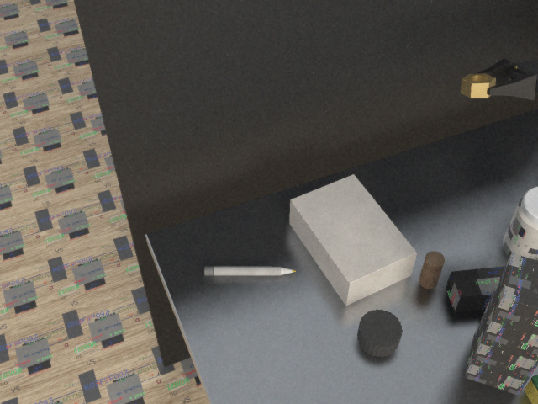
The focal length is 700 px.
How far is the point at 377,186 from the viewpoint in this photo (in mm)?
1182

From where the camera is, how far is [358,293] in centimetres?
102.1

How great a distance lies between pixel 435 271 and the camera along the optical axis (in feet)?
3.33

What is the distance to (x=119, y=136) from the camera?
1097mm

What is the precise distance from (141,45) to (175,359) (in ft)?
2.99

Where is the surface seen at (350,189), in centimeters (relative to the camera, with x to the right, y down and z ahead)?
(12.7, -1.9, 109.6)

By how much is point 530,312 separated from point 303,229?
14.83 inches

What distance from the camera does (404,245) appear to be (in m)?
1.03

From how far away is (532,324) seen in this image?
0.82 metres

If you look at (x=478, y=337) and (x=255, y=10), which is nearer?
(x=478, y=337)

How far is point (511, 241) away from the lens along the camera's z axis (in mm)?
1063

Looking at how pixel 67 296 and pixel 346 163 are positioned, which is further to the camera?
pixel 67 296

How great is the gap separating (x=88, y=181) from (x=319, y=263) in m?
1.17

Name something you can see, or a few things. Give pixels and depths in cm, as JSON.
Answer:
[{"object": "marker", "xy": [247, 271], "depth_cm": 105.6}, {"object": "box", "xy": [351, 239], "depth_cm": 103.4}]

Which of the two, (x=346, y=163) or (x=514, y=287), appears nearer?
(x=514, y=287)

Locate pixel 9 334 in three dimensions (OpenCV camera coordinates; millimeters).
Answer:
(-641, 327, 1737)

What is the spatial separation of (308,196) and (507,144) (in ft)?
1.33

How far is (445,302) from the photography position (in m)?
1.04
